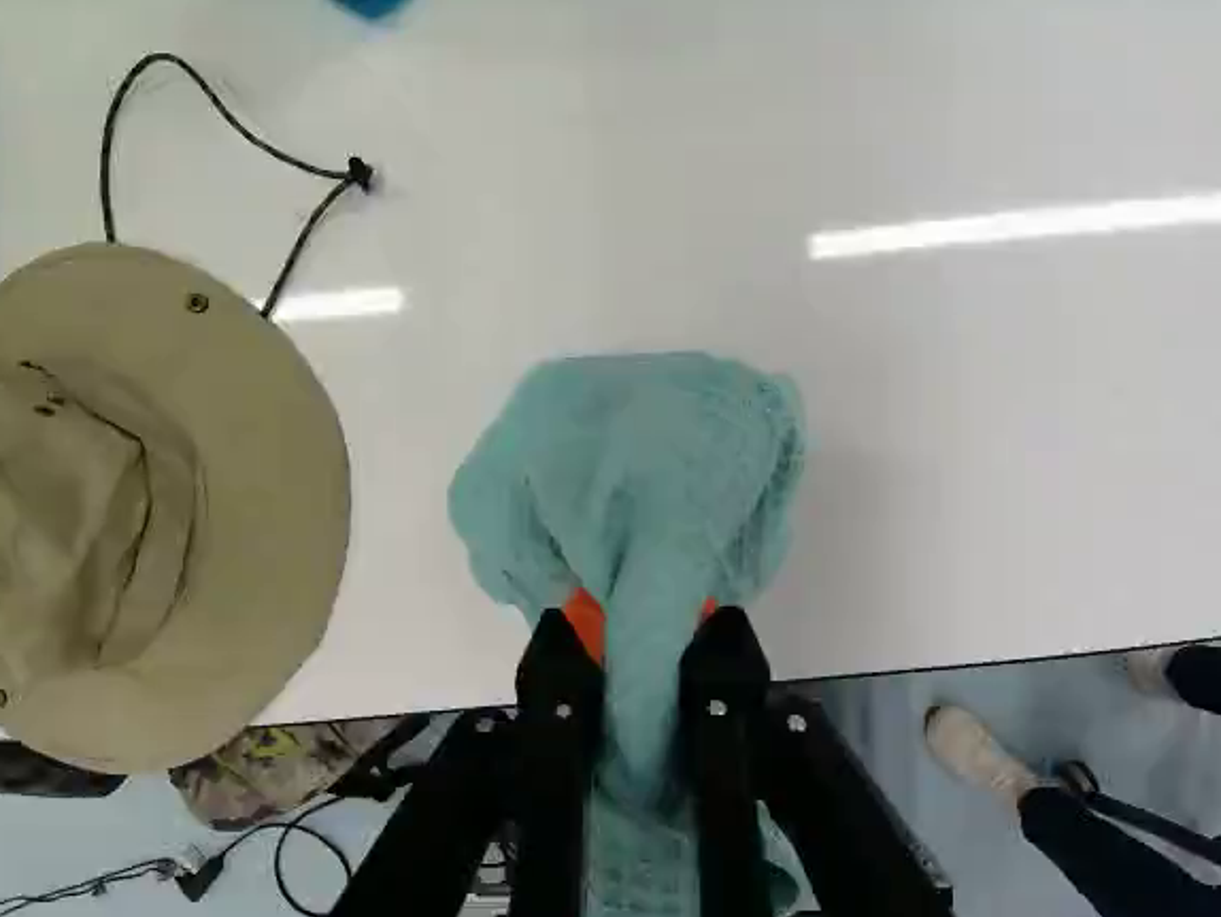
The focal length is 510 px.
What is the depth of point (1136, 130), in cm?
27.4
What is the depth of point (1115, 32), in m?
0.273
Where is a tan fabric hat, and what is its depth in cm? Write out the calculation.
Location: (258, 464)
Edge pixels: (143, 249), (143, 771)
Size in the image = 771 − 249 = 522 px
Physical size ≈ 31.5 cm
Distance = focal length × physical size / size in the image = 510 × 31.5 / 522 = 30.8 cm
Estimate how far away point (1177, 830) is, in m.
0.877
